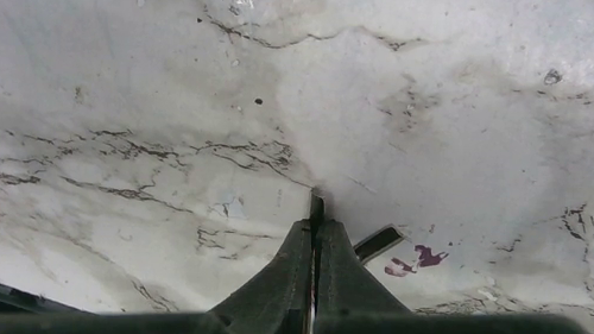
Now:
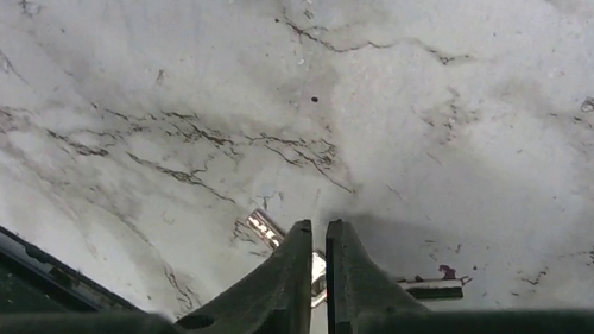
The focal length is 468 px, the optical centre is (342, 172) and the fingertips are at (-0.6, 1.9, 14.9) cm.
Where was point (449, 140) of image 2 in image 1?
[410, 128]
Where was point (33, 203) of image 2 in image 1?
out of view
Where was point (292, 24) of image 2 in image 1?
[218, 23]
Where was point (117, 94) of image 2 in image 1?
[32, 118]
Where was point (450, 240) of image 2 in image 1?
[423, 222]
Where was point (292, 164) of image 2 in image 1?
[247, 169]
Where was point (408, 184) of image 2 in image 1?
[372, 175]
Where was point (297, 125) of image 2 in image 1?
[245, 129]
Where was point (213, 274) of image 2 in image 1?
[187, 281]
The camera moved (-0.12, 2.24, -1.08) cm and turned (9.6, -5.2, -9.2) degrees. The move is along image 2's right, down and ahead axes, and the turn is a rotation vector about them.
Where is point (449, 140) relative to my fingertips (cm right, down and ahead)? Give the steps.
Same point in image 1: (410, 128)
Lens distortion: small
Corrected for the turn = (410, 128) rotated by (-9.6, 5.2, 9.2) degrees = (454, 221)
Disparity in y = 221 − 140 = 81 px
Pixels from centre = 221 − 172 = 49 px
Depth = (focal length × move down − pixels from centre × move ahead) / disparity = (468 × 2.24 − 49 × (-1.08)) / 81 = (1048.32 − (-52.92)) / 81 = 1101.24 / 81 = 13.6 cm
Right of the camera = (x − centre x) × depth / focal length = (449 − 342) × 13.6 / 468 = 3.1 cm
Down from the camera = (y − centre y) × depth / focal length = (140 − 172) × 13.6 / 468 = -0.9 cm
From the fingertips = (right, down, depth) − fingertips = (3.1, -0.9, 13.6) − (-0.6, 1.9, 14.9) = (3.7, -2.8, -1.3) cm
Is that point where the fingertips would close? no
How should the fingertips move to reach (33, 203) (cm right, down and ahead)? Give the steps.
Same point in image 1: out of view, so can't triangulate
Depth by eye ≈ 21.0 cm
Right of the camera ≈ -14.1 cm
Down from the camera ≈ 1.4 cm
From the fingertips = (right, down, depth) − fingertips = (-14.1, 1.4, 21.0) − (-0.6, 1.9, 14.9) = (-13.5, -0.5, 6.1) cm
Is that point where the fingertips would close? no
